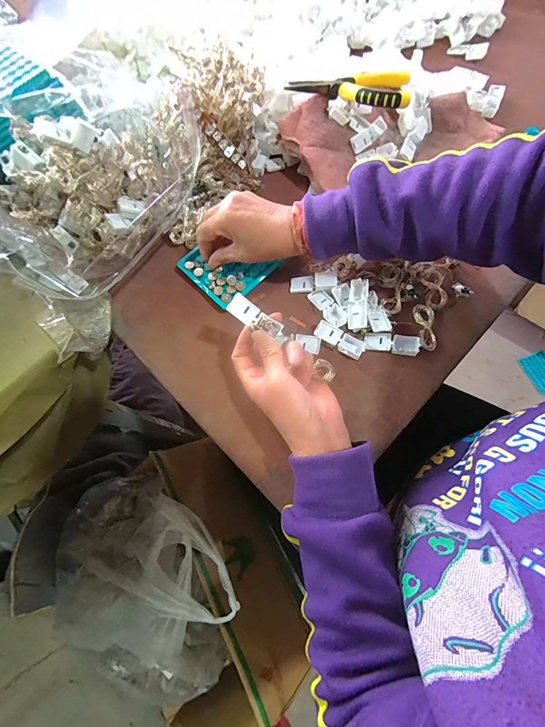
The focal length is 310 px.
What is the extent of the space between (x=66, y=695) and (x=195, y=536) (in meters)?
0.360

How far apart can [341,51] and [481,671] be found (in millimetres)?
716

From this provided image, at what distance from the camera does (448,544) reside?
0.230 m

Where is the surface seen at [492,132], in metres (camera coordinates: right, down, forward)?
(0.293, -0.308, 0.416)

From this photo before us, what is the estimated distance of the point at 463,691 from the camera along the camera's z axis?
15.7 centimetres

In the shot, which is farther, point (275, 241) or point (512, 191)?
point (275, 241)

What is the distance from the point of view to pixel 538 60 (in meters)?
0.469

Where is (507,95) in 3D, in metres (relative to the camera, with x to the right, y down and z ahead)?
(0.343, -0.391, 0.456)

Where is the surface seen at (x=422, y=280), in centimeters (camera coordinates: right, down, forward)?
(16.9, -9.3, 35.2)

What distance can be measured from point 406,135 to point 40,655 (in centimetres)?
98.3

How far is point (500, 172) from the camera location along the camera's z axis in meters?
0.235

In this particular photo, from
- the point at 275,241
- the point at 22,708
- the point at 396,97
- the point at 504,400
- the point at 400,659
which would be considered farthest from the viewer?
the point at 504,400

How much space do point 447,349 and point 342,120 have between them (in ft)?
1.040

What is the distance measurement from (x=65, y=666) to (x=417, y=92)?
1.044 metres

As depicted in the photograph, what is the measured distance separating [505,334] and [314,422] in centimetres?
114.4

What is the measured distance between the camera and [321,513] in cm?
24.8

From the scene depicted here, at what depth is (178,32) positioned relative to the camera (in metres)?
0.481

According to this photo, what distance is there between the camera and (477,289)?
0.354 metres

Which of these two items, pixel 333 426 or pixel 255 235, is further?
pixel 255 235

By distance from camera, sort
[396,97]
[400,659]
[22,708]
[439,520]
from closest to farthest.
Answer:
[400,659] < [439,520] < [396,97] < [22,708]

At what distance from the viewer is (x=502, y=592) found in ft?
0.584

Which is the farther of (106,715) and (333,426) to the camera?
(106,715)

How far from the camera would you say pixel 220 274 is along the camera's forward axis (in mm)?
382
